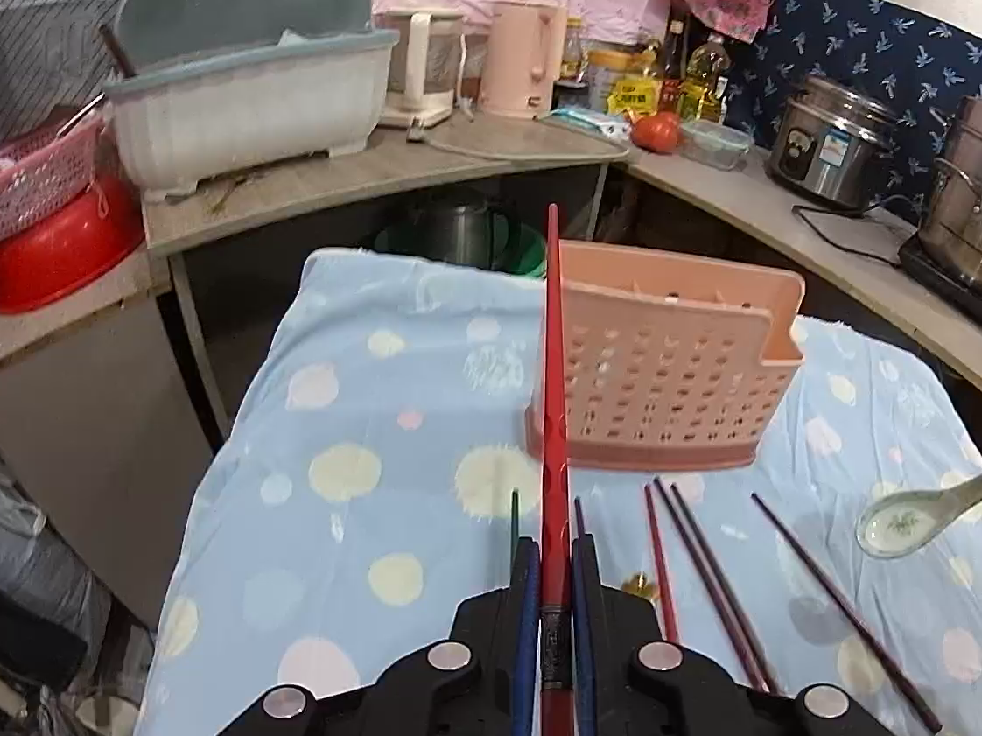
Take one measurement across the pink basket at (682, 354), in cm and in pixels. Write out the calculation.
True size ≈ 16.0 cm
Edges: (679, 469), (682, 254)
Apparent size = √((682 − 679)² + (469 − 254)²) = 215 px
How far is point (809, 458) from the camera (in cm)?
43.6
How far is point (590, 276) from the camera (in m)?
0.358
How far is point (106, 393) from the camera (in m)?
0.532
